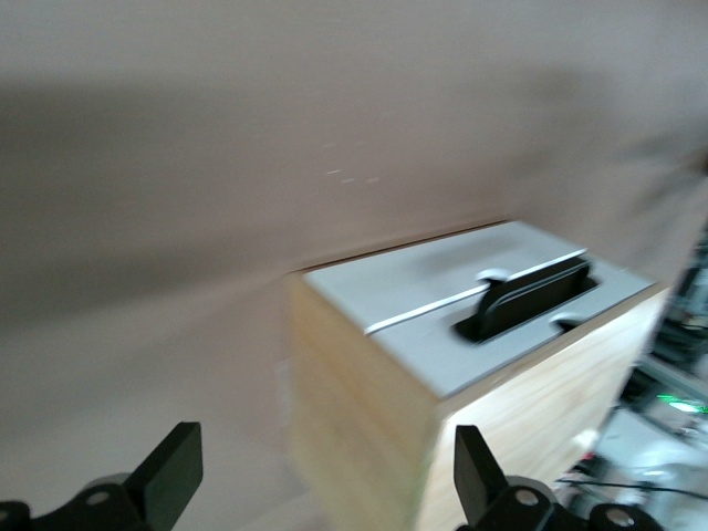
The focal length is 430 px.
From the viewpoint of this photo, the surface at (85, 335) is 31 centimetres away.
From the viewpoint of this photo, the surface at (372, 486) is 34 centimetres away.
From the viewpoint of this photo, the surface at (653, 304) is 44 centimetres away.
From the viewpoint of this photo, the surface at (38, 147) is 25 centimetres away.
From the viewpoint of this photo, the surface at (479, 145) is 49 centimetres away.
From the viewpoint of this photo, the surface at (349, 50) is 34 centimetres away.
